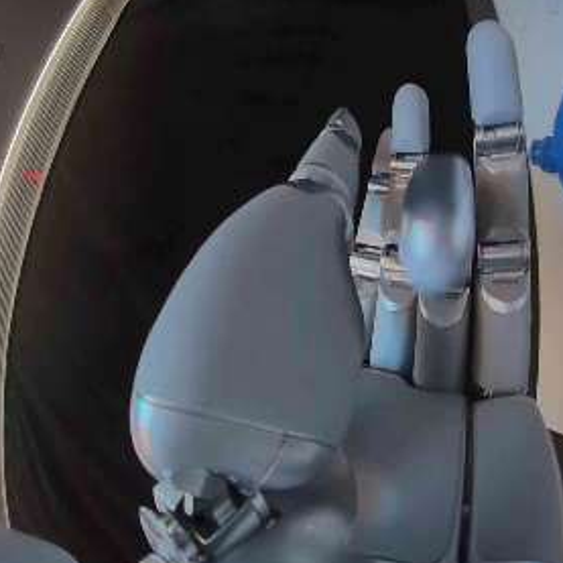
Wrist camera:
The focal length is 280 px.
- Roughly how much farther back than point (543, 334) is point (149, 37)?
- 0.800 m
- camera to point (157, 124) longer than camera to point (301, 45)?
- yes
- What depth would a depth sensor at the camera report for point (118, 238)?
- 0.764 m
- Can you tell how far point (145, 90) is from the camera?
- 0.860 m
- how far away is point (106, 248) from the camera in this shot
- 0.777 m
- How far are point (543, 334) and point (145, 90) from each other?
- 1.162 m
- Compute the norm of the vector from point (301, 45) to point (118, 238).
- 0.706 m
